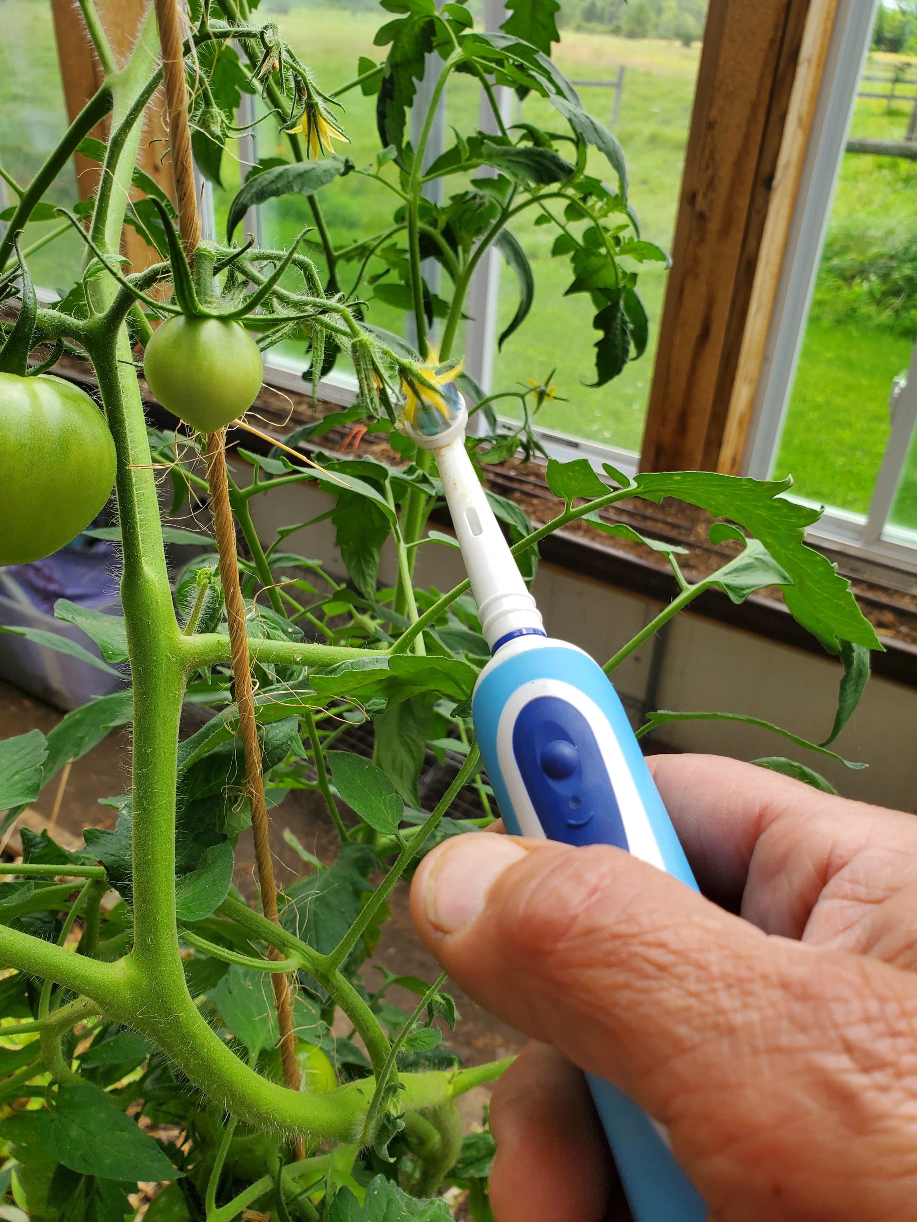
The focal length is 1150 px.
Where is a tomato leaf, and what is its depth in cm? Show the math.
Position in the image: (780, 542)
Edges: (687, 471), (881, 644)
Apparent span = sqrt((881 - 687)^2 + (644 - 471)^2) = 260 px
Physical span: about 9.9 cm
Depth = focal length * physical span / apparent span = 1150 * 9.9 / 260 = 43.8 cm
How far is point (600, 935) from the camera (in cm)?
34.6
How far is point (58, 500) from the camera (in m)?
0.32
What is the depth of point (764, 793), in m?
0.52
